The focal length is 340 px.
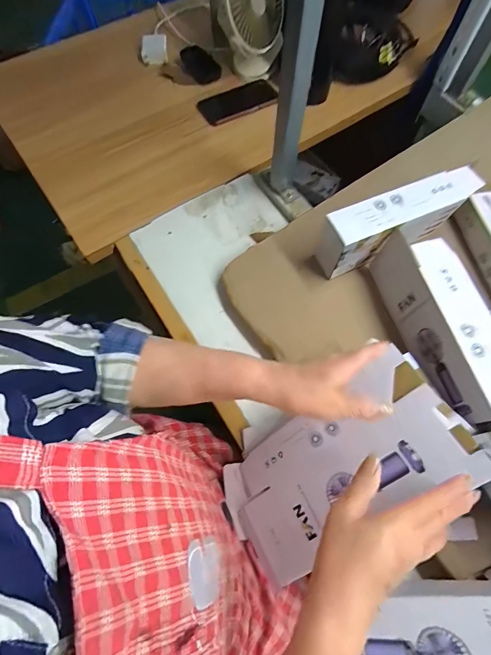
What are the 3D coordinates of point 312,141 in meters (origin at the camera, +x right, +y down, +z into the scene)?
(0.134, -0.374, 0.686)

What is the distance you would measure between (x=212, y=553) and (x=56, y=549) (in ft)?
0.50

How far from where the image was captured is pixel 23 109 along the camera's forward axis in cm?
69.0

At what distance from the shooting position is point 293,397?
300 mm

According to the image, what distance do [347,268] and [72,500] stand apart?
1.441ft

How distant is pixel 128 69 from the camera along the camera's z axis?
737 mm

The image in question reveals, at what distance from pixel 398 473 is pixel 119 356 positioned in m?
0.29

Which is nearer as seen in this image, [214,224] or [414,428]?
[414,428]

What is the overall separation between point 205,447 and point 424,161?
0.61 metres

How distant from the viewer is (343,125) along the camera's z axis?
70.7 centimetres

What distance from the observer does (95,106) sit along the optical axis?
705mm

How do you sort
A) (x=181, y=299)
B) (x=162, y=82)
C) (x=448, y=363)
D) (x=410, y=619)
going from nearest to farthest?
(x=410, y=619) < (x=448, y=363) < (x=181, y=299) < (x=162, y=82)

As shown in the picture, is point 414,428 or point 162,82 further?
point 162,82

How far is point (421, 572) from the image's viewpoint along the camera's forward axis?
0.38m

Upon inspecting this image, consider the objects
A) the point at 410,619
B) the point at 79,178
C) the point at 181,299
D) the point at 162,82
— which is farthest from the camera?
the point at 162,82

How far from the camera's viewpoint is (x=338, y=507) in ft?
0.91

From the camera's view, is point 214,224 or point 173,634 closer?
point 173,634

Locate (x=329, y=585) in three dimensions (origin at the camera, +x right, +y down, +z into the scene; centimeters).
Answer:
(6.2, 18.9, 25.1)

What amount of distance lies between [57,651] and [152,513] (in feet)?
0.29

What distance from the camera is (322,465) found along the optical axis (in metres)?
0.39

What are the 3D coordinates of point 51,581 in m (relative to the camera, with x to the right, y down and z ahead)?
(-0.101, 0.133, 0.179)

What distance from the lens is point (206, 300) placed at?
1.926 ft

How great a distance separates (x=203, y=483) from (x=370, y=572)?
0.19 m
